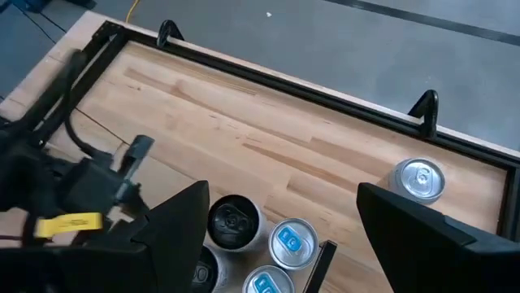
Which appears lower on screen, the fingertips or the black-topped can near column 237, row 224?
The black-topped can near column 237, row 224.
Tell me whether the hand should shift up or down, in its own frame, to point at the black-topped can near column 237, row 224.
Down.
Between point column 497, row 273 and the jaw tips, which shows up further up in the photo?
The jaw tips.
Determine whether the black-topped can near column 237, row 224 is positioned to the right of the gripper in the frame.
Nope
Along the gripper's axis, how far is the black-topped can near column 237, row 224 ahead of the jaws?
About 126 mm.
